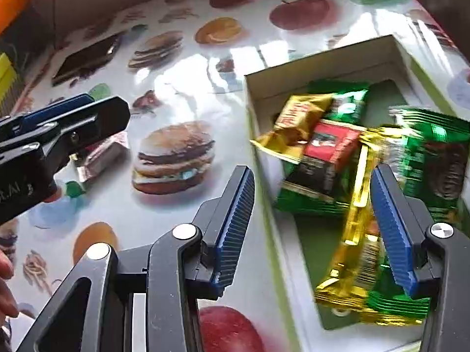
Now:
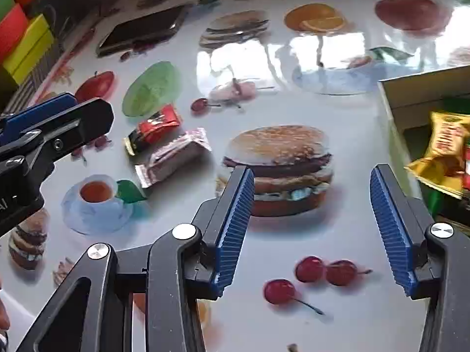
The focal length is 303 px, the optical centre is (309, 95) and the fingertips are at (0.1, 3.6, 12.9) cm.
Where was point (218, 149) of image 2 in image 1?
[134, 147]
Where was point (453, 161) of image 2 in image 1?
[294, 133]
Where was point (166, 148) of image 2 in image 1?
[97, 149]
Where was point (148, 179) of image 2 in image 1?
[85, 176]
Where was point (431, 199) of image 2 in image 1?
[286, 168]
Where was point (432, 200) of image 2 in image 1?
[286, 169]
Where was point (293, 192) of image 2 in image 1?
[184, 173]
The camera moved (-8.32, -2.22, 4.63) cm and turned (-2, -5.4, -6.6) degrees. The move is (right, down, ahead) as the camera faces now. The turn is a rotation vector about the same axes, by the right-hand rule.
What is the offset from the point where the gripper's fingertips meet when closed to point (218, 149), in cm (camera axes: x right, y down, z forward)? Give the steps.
Match in image 1: (134, 147)
Lens distortion: too large to triangulate
Estimated depth ≈ 25.1 cm
Right of the camera ≈ -7.9 cm
Down from the camera ≈ 4.7 cm
Offset = (right, down, depth) − fingertips = (-7.9, 4.7, 25.1) − (0.1, 3.6, 12.9) = (-8.0, 1.1, 12.2) cm
Between the fingers? no
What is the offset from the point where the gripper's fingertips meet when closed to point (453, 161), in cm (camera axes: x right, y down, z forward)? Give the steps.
Match in image 1: (294, 133)
Lens distortion: too large to triangulate
Estimated depth ≈ 17.1 cm
Right of the camera ≈ 9.0 cm
Down from the camera ≈ 4.2 cm
Offset = (right, down, depth) − fingertips = (9.0, 4.2, 17.1) − (0.1, 3.6, 12.9) = (8.9, 0.6, 4.2) cm
Between the fingers? no
